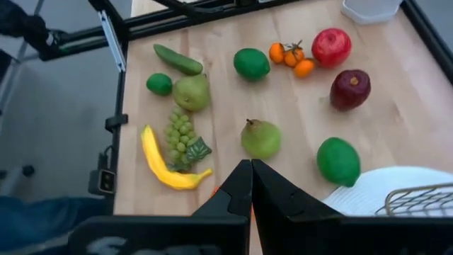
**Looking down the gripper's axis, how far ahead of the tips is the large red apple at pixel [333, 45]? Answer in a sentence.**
Along the tool axis, the large red apple at pixel [333, 45] sits beyond the tool tip by 395 millimetres.

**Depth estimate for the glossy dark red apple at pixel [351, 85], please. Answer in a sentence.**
Looking through the camera, the glossy dark red apple at pixel [351, 85] is about 410 millimetres away.

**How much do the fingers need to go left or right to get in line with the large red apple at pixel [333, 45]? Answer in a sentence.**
The lateral offset of the large red apple at pixel [333, 45] from the gripper fingertips is 202 millimetres right.

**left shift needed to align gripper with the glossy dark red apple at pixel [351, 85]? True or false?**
False

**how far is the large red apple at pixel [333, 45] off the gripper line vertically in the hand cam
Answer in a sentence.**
According to the wrist camera, the large red apple at pixel [333, 45] sits relative to the claw's center line at 51 millimetres up.

